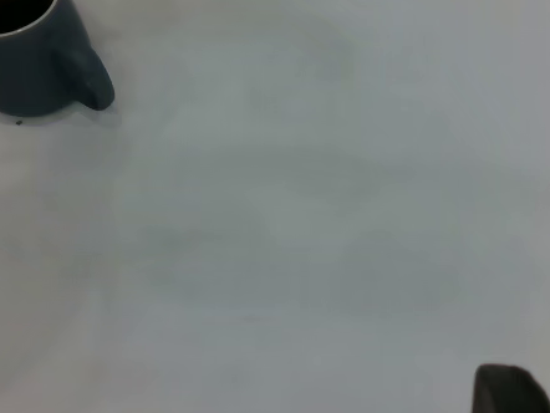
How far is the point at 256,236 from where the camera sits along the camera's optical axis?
0.529 meters

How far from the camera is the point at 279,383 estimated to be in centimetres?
47.7

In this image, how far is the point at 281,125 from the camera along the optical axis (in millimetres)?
577

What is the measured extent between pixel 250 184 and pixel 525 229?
19.7 centimetres

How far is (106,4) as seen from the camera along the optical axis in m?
0.636

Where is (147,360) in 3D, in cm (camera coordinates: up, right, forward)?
(-9.8, -8.1, 48.4)

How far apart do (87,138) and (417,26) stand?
0.282 meters

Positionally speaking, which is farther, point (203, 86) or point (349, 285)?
point (203, 86)

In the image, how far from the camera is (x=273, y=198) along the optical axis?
54.5 centimetres

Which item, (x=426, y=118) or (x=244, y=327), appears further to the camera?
(x=426, y=118)

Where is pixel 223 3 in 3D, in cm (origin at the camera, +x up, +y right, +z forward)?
(17.1, -4.3, 63.8)

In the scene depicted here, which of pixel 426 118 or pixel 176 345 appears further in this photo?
pixel 426 118

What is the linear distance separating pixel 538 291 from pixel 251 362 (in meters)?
0.198

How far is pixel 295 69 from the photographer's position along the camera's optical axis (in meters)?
0.605

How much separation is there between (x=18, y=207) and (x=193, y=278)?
13.8 centimetres

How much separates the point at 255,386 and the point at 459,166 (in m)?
0.223

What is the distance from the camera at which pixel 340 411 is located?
0.469 meters

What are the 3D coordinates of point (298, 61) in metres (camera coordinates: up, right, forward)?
(0.117, 0.018, 0.609)

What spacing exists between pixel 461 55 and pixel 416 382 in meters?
0.276

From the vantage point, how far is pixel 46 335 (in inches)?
19.34

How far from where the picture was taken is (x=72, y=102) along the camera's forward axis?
58.3 cm
